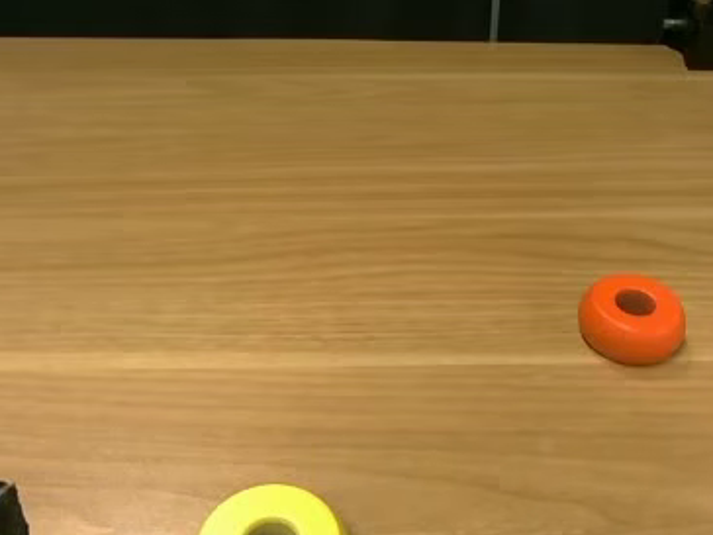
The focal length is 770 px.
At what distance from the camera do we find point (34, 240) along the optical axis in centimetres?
38.3

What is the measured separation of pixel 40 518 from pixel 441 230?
0.225 metres

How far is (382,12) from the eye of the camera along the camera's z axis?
66.7 centimetres

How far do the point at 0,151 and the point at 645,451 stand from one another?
384 millimetres

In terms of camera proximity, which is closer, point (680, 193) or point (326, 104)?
point (680, 193)

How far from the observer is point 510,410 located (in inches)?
11.65

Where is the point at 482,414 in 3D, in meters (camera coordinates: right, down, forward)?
(0.049, 0.057, 0.294)

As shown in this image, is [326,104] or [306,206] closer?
[306,206]

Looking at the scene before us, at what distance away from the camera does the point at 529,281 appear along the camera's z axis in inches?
14.12

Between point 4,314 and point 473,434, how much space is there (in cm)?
20.9

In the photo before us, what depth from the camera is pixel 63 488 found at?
26.7 centimetres

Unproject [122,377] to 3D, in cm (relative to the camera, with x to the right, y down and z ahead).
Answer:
(-9.4, 4.4, 31.0)

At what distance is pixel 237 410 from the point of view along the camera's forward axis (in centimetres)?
29.6

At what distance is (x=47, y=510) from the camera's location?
0.854ft

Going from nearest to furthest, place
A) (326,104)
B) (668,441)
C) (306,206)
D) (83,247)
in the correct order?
1. (668,441)
2. (83,247)
3. (306,206)
4. (326,104)

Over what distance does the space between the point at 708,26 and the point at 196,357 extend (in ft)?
1.459

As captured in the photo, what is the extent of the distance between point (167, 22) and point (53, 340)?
430 mm

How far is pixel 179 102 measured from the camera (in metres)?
0.505

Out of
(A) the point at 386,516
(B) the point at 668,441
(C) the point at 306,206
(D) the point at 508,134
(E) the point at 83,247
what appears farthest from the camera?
(D) the point at 508,134

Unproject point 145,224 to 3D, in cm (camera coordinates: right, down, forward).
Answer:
(-10.7, -2.2, 39.5)

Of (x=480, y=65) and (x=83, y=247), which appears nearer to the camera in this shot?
(x=83, y=247)

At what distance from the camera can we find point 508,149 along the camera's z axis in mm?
457

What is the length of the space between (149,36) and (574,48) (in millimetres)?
367
